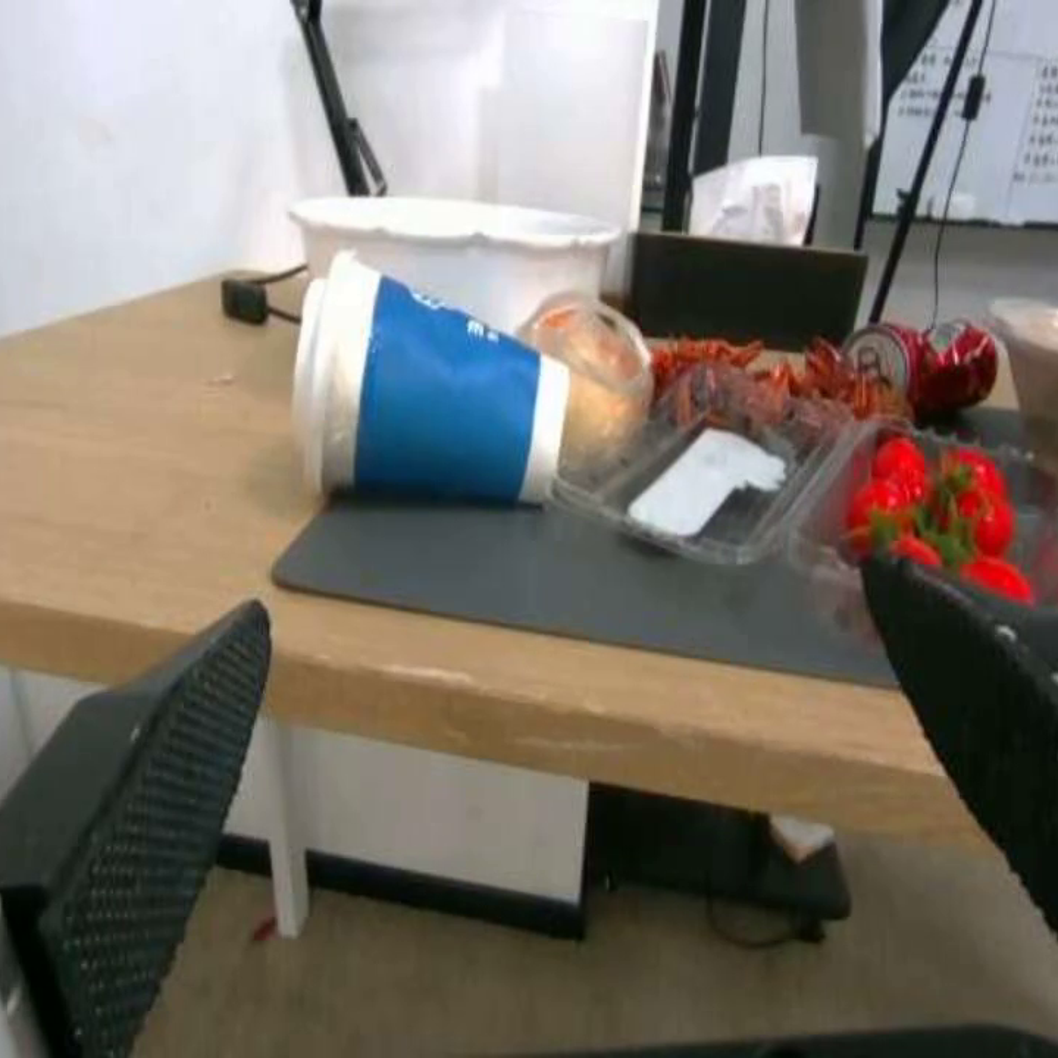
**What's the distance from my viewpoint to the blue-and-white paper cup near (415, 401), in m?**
0.308 m.

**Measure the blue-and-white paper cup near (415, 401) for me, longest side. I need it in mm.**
118 mm.

